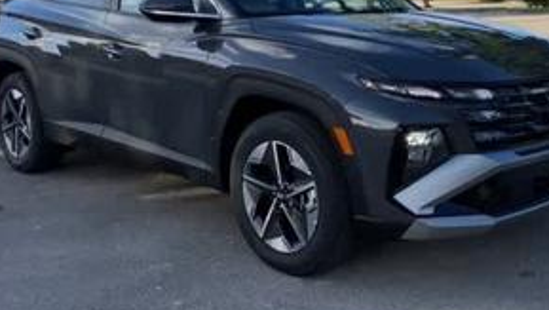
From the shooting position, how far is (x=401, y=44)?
405 cm

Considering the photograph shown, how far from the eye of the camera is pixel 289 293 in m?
4.15

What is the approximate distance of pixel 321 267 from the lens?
4218 mm

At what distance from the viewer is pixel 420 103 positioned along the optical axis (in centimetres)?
375

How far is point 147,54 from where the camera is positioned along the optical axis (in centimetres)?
498

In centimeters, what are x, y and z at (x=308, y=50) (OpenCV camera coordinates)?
(17, -51, 408)

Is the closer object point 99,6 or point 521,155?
point 521,155

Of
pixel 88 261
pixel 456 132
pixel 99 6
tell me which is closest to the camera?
pixel 456 132

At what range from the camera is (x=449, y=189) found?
3.74 meters

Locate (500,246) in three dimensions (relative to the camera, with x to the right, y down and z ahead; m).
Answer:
(1.25, 0.50, 4.72)

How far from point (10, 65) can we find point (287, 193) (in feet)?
11.1

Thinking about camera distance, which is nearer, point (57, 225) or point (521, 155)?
point (521, 155)

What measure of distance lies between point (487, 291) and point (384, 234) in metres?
0.63

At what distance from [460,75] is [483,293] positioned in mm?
1086

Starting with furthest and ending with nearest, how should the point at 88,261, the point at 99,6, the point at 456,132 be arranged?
the point at 99,6 → the point at 88,261 → the point at 456,132

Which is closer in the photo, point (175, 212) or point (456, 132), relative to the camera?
point (456, 132)

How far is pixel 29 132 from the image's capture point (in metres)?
6.48

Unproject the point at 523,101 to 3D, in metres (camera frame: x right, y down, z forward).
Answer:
(1.15, -0.25, 3.91)

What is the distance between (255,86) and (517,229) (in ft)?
6.00

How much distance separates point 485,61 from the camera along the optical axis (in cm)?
395

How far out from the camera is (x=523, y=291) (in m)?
4.12

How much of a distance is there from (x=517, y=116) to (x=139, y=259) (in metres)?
2.15

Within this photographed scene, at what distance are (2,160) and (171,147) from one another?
2907mm
